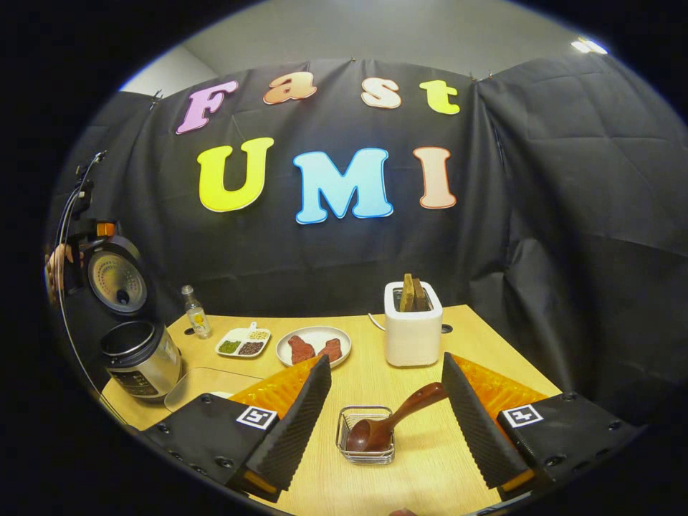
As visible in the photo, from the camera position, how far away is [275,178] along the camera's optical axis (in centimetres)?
82.1

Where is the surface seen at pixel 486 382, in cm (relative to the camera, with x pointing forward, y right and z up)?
(8.3, 6.7, -7.1)

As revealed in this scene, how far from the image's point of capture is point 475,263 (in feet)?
2.668

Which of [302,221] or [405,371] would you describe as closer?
[405,371]

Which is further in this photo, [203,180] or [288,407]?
[203,180]

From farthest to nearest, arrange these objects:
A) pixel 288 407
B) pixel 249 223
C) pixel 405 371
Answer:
pixel 249 223 > pixel 405 371 > pixel 288 407

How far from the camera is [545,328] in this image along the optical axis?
1.708 ft

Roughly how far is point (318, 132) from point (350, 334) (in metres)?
0.847

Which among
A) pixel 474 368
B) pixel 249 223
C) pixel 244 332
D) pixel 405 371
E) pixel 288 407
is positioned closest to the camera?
pixel 288 407

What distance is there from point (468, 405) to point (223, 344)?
0.715m

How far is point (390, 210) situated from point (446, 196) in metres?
0.234

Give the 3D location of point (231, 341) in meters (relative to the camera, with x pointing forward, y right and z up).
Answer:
(0.614, -0.362, -0.284)

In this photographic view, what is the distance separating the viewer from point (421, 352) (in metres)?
0.438

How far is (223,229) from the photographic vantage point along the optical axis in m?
0.830

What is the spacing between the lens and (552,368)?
17.11 inches

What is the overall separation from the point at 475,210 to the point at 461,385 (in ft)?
2.929

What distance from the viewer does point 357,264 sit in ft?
2.897

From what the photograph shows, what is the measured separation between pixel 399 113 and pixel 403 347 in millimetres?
997

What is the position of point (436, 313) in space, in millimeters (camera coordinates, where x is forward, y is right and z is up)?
(415, 179, -125)

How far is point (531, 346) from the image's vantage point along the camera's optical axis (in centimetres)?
56.9

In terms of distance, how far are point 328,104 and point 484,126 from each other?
2.330 feet

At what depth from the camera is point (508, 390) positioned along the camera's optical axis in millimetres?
69

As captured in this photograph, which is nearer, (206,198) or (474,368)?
(474,368)
